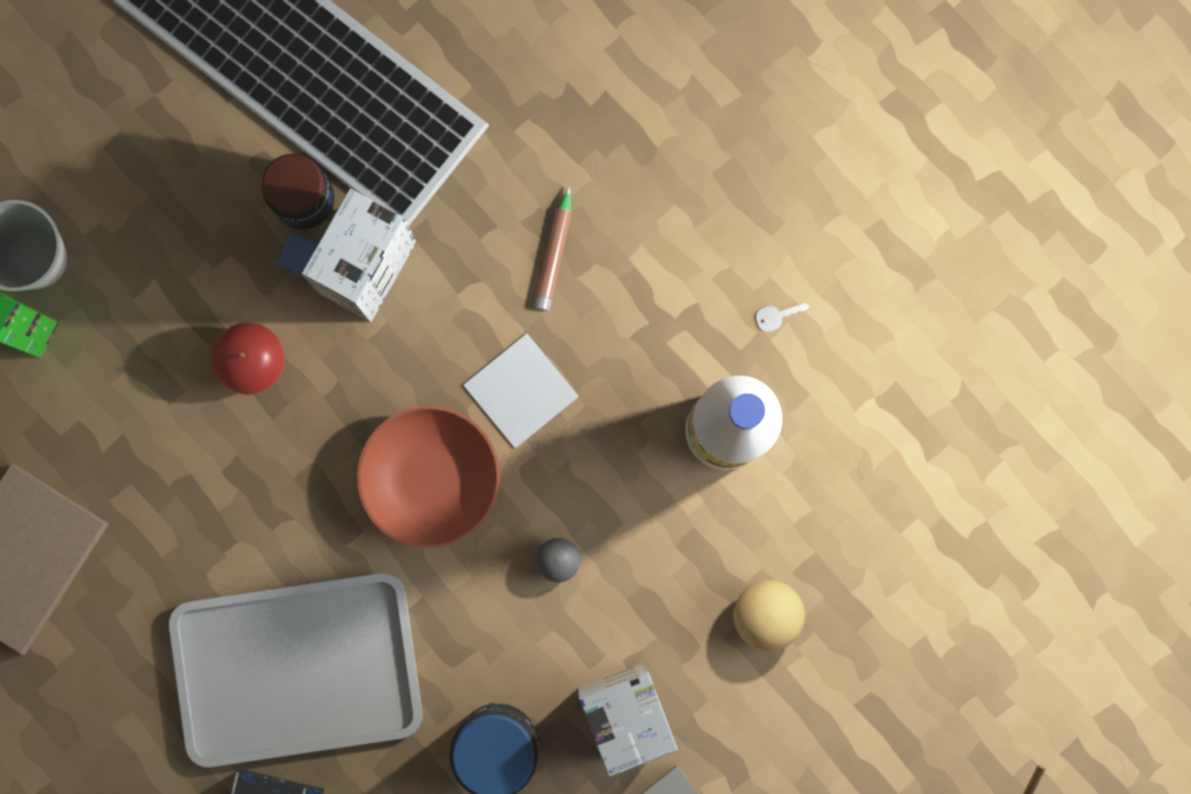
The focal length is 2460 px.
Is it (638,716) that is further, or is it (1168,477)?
(1168,477)

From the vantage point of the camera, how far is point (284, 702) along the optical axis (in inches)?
91.77

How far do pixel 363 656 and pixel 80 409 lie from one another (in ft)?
1.180

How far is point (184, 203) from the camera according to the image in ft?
7.762

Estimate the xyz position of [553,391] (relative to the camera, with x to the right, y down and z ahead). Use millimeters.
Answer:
(-41, -5, 2354)

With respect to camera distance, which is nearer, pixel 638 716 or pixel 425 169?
pixel 638 716

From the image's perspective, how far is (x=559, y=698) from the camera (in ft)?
7.668

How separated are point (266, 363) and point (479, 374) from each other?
0.671ft

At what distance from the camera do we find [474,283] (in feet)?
7.754

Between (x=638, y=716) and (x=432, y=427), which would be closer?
(x=638, y=716)

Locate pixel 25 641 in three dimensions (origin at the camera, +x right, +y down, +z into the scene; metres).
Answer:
(-0.537, 0.230, 2.315)

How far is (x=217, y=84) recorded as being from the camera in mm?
2374

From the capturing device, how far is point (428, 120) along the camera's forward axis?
2360 mm

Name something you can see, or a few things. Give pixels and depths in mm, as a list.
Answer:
- key (775, 316): 2361 mm
- jar (495, 750): 2187 mm

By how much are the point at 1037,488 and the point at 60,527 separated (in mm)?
930

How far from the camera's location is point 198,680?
2.332 metres

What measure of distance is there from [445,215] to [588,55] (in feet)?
0.684

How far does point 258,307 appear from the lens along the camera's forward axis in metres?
2.360
